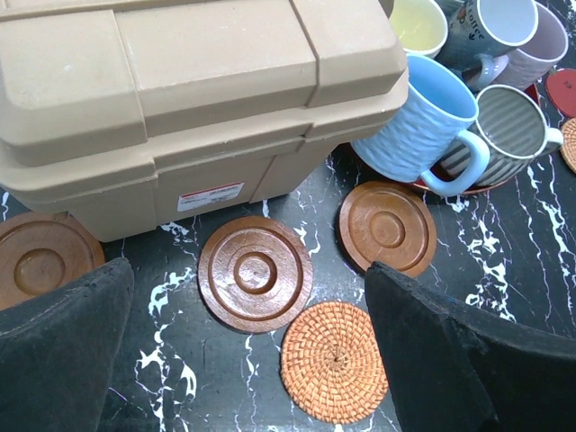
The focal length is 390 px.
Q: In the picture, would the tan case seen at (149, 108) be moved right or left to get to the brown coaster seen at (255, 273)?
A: right
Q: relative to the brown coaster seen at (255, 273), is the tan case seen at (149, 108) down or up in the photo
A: up
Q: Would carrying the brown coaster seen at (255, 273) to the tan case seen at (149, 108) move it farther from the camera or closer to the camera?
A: closer
